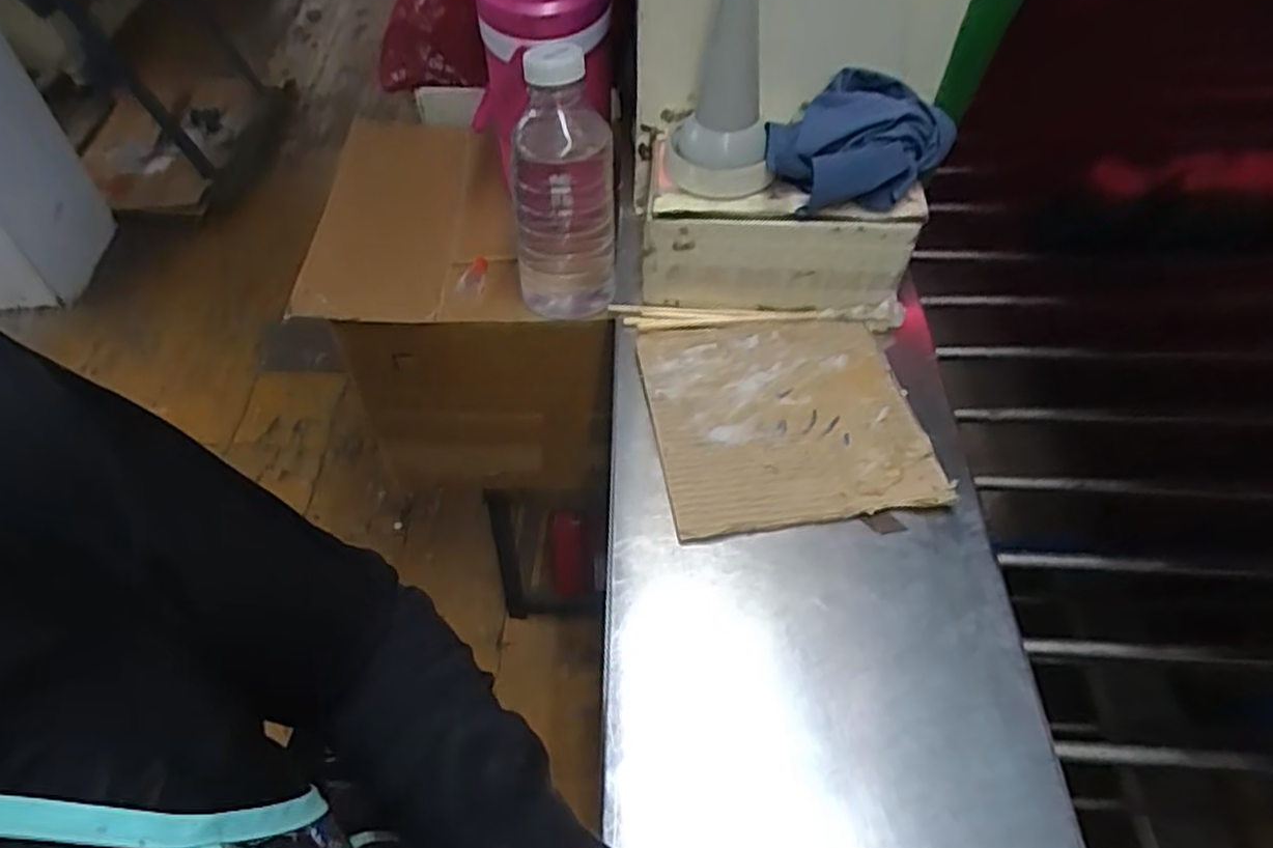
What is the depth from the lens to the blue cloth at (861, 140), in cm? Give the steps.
Edges: (801, 212), (933, 105)
Actual span across the line of sight ≈ 11.9 cm
Span in the image = sqrt((933 - 801)^2 + (212 - 105)^2) = 170 px
Focal length ≈ 770 px
Distance = focal length * actual span / span in the image = 770 * 11.9 / 170 = 53.9 cm
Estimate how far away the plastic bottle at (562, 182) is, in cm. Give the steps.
Edges: (557, 42), (567, 321)
Actual span across the line of sight ≈ 24.4 cm
Span in the image = sqrt((567 - 557)^2 + (321 - 42)^2) = 279 px
Distance = focal length * actual span / span in the image = 770 * 24.4 / 279 = 67.3 cm
